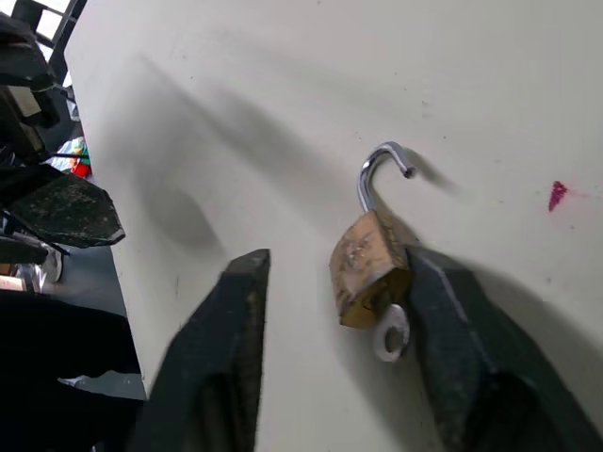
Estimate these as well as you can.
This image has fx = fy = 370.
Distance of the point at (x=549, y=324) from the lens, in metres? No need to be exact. Around 0.08 metres
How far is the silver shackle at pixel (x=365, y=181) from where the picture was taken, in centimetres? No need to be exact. Around 12 centimetres
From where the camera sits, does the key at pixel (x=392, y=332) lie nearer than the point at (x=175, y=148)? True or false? True
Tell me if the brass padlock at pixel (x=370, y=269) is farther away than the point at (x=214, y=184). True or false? False
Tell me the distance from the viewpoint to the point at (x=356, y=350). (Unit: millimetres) Around 107 millimetres
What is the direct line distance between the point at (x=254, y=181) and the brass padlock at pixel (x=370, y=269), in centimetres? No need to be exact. Around 8 centimetres
